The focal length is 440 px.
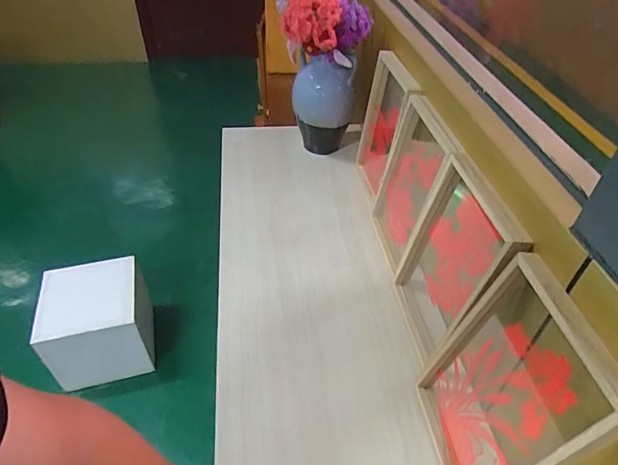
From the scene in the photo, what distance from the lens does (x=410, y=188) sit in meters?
0.85

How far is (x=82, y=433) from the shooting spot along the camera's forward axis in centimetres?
34.4

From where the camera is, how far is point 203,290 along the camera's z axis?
6.314 ft

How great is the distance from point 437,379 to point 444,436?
0.275 feet

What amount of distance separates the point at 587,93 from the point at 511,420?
4.805 ft

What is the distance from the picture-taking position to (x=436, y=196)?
0.73 m

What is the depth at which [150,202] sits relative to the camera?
8.294 ft

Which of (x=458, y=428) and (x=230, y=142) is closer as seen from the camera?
(x=458, y=428)

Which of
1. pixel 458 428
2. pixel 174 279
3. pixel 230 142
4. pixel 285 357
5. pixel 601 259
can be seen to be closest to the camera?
pixel 601 259

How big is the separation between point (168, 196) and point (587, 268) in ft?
7.57

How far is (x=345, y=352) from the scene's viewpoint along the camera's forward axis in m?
0.77

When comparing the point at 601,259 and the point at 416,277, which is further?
the point at 416,277

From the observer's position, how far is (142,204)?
2.59 m

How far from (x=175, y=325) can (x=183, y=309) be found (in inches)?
2.92

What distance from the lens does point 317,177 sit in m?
1.24

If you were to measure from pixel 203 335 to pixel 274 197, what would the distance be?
2.525 feet

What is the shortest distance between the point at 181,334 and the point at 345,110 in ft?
3.45

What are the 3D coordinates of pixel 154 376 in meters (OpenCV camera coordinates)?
(-0.552, 0.516, 1.588)

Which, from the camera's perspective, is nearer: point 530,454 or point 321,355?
point 530,454

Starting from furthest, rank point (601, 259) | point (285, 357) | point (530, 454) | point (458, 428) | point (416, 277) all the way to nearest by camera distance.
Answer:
1. point (416, 277)
2. point (285, 357)
3. point (458, 428)
4. point (530, 454)
5. point (601, 259)

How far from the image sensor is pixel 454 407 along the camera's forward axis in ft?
2.04

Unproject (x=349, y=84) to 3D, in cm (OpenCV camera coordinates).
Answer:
(10.4, -37.6, 112.9)

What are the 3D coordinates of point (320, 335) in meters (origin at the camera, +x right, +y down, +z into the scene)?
(0.021, 0.182, 0.786)
